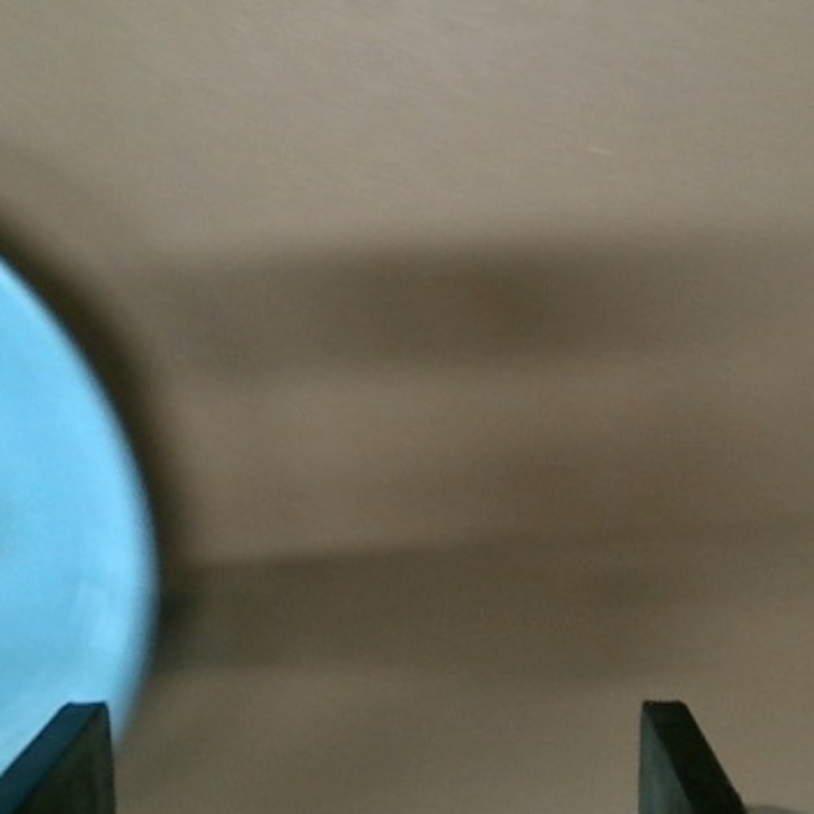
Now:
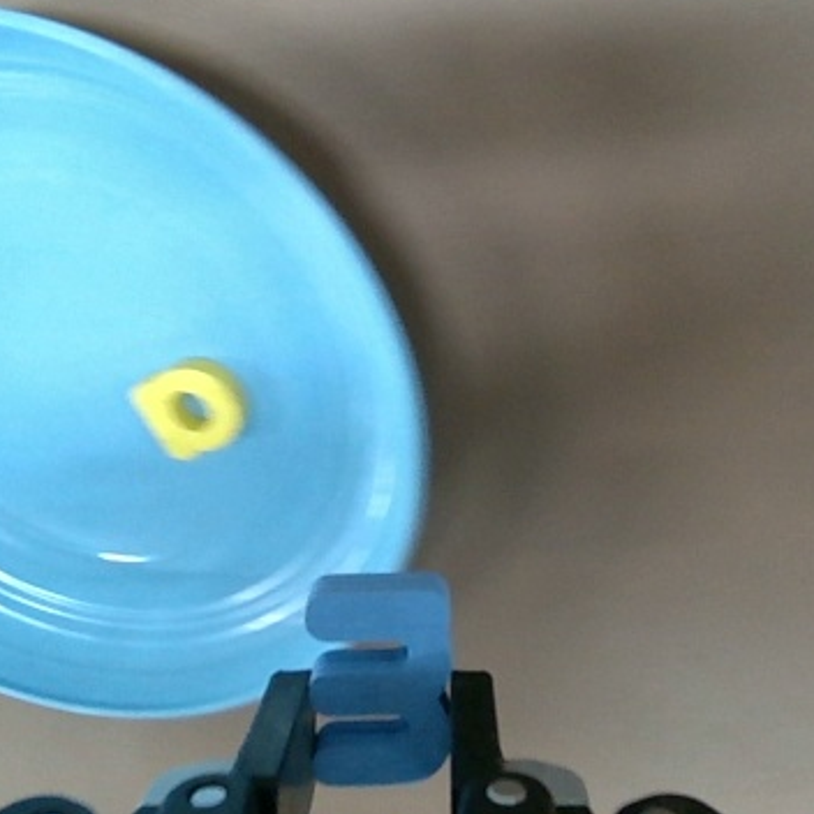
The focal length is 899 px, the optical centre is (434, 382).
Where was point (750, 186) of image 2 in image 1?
[482, 352]
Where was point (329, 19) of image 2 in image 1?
[98, 167]
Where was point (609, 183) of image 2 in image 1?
[354, 340]
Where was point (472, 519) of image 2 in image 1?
[215, 669]
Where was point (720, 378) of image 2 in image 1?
[458, 532]
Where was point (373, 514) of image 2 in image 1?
[101, 656]
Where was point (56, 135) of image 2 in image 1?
out of view
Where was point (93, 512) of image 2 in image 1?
out of view
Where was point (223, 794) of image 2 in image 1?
on the gripper
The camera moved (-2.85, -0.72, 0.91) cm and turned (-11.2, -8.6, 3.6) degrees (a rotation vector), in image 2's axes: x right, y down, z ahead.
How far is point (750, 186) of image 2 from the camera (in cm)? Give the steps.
Same point in image 1: (482, 352)
Lens distortion: small
Without the rotation = (482, 352) rotated by (11.2, 8.6, -3.6) degrees = (615, 162)
Parallax in x = 615 − 750 = -135 px
Pixels from centre = 615 − 434 = 181 px
Depth = (focal length × move right − pixels from centre × move ahead) / parallax = (899 × (-2.85) − 181 × 0.91) / (-135) = (-2562.15 − 164.71) / (-135) = -2726.86 / (-135) = 20.2 cm
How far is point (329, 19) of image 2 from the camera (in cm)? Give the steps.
Same point in image 1: (98, 167)
Lens distortion: small
Without the rotation = (98, 167) rotated by (11.2, 8.6, -3.6) degrees = (210, 3)
Parallax in x = 210 − 329 = -119 px
Pixels from centre = 210 − 434 = -224 px
Depth = (focal length × move right − pixels from centre × move ahead) / parallax = (899 × (-2.85) − (-224) × 0.91) / (-119) = (-2562.15 − (-203.84)) / (-119) = -2358.31 / (-119) = 19.8 cm
